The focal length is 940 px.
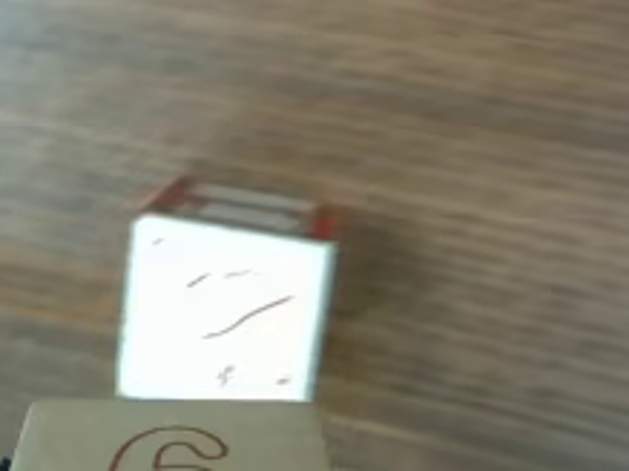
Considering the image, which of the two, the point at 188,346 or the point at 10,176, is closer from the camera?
the point at 188,346

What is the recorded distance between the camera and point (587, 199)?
166 millimetres

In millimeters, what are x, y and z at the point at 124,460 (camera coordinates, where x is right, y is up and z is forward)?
(-18, -22, 90)

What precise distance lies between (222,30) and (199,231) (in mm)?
41

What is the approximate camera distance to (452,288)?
171 millimetres

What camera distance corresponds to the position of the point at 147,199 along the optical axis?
0.171 metres

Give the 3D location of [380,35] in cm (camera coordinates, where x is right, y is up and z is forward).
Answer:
(1.1, 3.4, 16.1)

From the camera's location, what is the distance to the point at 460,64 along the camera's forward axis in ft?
0.530

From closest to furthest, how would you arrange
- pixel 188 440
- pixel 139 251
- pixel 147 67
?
pixel 188 440
pixel 139 251
pixel 147 67

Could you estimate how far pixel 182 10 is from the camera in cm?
16.2

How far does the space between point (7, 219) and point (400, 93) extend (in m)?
0.077

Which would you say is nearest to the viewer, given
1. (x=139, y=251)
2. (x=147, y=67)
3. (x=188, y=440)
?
(x=188, y=440)

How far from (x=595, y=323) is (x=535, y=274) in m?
0.013

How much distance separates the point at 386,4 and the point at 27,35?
6.5 centimetres

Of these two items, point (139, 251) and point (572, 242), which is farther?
point (572, 242)

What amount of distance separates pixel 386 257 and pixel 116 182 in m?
0.051

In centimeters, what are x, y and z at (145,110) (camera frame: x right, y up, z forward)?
(-3.1, 2.3, 16.7)

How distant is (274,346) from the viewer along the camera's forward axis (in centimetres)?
14.5

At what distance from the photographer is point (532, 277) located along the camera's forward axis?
0.170 m

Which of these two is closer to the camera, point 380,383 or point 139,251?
point 139,251

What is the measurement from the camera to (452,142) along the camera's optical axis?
0.541 ft

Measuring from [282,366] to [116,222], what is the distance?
0.047 meters

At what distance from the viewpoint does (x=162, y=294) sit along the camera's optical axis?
14.4 centimetres
